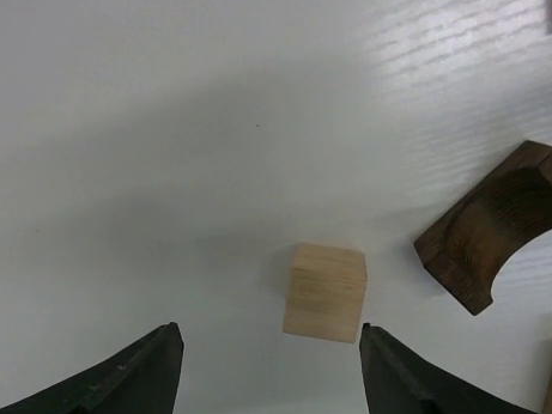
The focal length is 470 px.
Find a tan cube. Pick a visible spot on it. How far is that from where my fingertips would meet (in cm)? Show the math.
Where the fingertips would meet: at (268, 334), depth ≈ 14.9 cm
Tan cube: at (328, 275), depth ≈ 17.8 cm
Forward = object depth - fingertip depth = 17.8 - 14.9 = 2.9 cm
Right of the fingertips ≈ 2.2 cm
Down from the fingertips ≈ -1.9 cm
Straight-line distance = sqrt(forward^2 + right^2 + down^2) = sqrt(2.9^2 + 2.2^2 + (-1.9)^2) = 4.1 cm
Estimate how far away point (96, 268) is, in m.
0.222
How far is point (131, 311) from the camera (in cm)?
22.8
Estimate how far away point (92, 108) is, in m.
0.194
